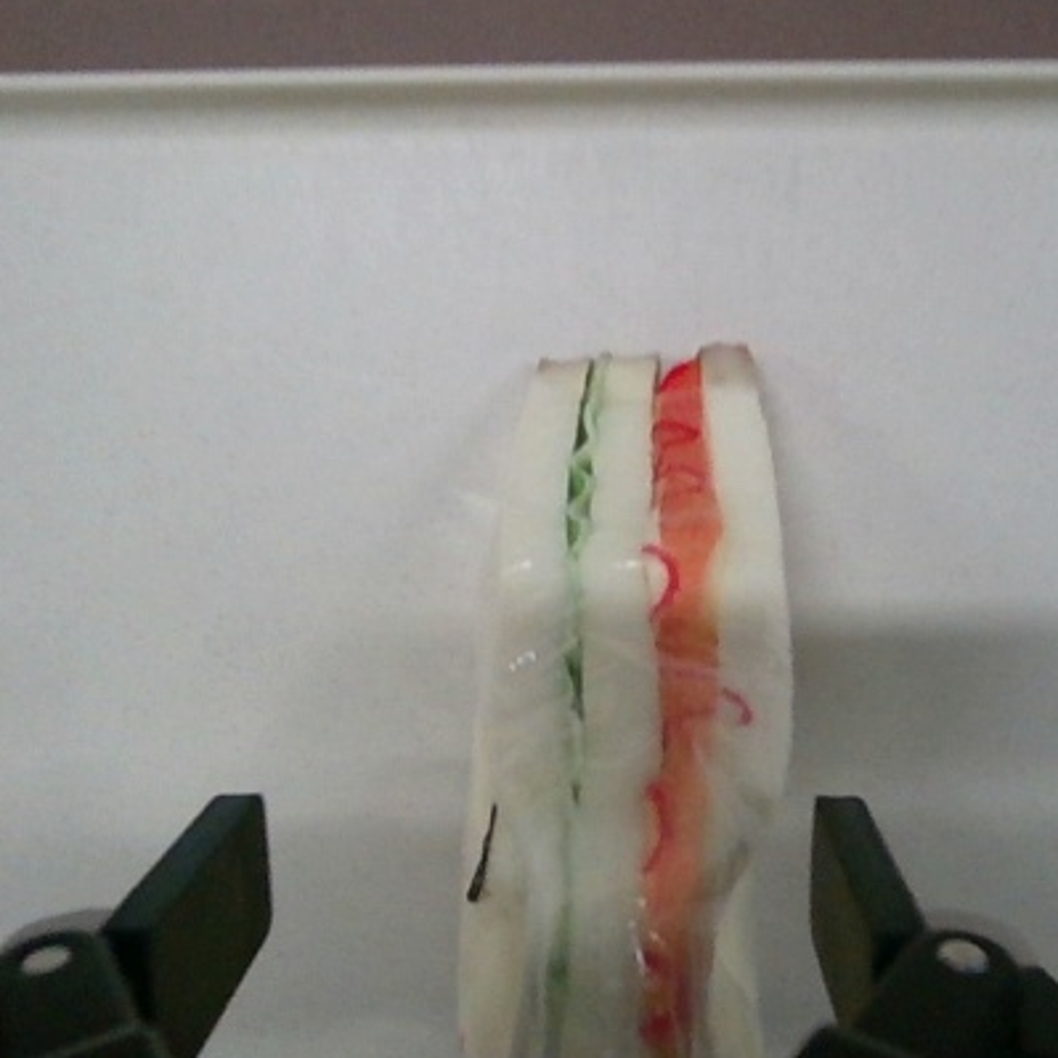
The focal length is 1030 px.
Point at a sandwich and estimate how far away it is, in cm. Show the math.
Location: (632, 717)
Edges: (473, 718), (790, 743)
Size in the image = √((790 − 473)² + (743 − 718)²) = 318 px
True size ≈ 5.2 cm
Distance from the camera = focal length × true size / size in the image = 1030 × 5.2 / 318 = 16.8 cm
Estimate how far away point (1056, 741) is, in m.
0.225
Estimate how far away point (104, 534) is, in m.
0.226
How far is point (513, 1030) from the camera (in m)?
0.165
